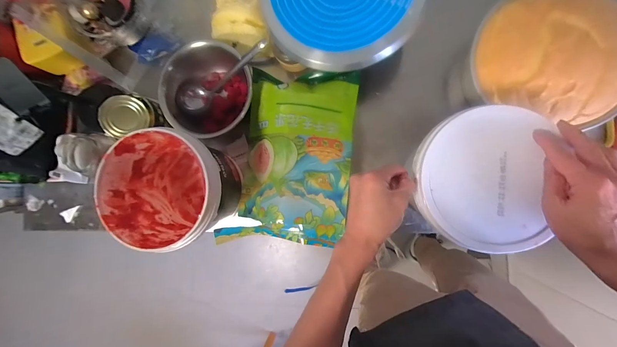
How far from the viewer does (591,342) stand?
0.881m

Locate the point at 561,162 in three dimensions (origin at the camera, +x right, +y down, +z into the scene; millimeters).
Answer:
(301, -13, 327)

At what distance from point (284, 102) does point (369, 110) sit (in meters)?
0.186

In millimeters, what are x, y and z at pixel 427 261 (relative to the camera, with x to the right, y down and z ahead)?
(436, 322, 1001)

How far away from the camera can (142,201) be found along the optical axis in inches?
21.92

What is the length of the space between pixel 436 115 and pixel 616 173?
13.60 inches

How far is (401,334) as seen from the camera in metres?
0.385

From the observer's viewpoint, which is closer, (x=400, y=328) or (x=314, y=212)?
(x=400, y=328)

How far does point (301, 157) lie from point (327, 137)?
7.0 centimetres

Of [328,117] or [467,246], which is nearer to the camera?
[467,246]

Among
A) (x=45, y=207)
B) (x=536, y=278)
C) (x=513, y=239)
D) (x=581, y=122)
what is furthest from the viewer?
(x=536, y=278)

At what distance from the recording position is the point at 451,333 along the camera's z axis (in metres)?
0.364

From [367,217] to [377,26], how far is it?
0.339 metres

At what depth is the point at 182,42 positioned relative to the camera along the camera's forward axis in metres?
0.645

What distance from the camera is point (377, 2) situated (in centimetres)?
46.7

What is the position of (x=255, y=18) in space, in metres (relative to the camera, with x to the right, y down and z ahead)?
(-0.102, -0.300, 0.530)

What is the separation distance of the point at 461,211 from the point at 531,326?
0.266 meters

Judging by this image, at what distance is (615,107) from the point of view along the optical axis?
45.6 cm

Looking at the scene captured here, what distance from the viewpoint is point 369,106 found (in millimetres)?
592

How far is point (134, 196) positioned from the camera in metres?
0.539

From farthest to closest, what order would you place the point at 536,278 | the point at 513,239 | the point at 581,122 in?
the point at 536,278, the point at 581,122, the point at 513,239

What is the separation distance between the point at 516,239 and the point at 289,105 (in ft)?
1.376
